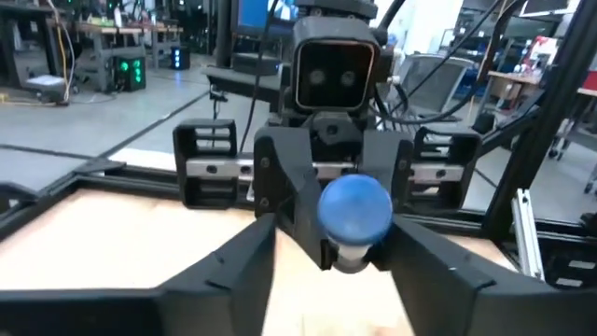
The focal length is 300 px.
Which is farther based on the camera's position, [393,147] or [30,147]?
[30,147]

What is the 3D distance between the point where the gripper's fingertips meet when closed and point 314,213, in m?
0.02

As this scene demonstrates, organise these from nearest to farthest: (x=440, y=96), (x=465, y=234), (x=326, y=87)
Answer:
(x=326, y=87) < (x=465, y=234) < (x=440, y=96)

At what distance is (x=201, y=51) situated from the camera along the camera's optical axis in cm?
539.9

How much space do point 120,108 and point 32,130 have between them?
3.300 feet

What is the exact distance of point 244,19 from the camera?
843mm

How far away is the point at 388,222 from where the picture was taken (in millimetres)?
87

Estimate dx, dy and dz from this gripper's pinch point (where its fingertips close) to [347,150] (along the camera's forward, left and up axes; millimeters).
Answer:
(78, -19, 32)

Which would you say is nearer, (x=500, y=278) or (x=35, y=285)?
(x=500, y=278)

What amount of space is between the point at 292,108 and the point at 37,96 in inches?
175.87

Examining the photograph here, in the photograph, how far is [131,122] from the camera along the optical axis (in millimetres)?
3206

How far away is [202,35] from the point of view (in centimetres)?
527.7

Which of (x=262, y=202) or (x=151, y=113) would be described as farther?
(x=151, y=113)

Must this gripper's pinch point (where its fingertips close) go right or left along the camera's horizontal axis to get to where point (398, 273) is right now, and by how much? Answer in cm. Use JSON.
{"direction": "right", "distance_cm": 2.0}

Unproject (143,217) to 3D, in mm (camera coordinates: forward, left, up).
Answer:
(451, 237, -70)

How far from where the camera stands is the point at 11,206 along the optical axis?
16.16 inches

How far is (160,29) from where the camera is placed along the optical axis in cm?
483.9

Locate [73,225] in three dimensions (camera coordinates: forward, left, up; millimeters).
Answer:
(414, 316, -75)

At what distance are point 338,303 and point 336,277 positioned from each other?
42 mm

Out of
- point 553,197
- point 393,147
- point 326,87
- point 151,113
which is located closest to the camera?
point 393,147

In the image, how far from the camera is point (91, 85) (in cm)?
410.1

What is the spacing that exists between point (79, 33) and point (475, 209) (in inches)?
189.84

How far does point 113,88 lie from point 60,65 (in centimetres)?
60.9

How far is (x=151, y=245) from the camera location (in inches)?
15.84

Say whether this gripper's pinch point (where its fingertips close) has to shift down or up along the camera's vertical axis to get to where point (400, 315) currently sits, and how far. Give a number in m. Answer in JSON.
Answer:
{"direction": "down", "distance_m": 0.151}

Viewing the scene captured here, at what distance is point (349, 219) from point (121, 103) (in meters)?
4.45

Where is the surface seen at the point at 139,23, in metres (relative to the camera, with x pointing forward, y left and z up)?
(4.590, 2.479, 2.260)
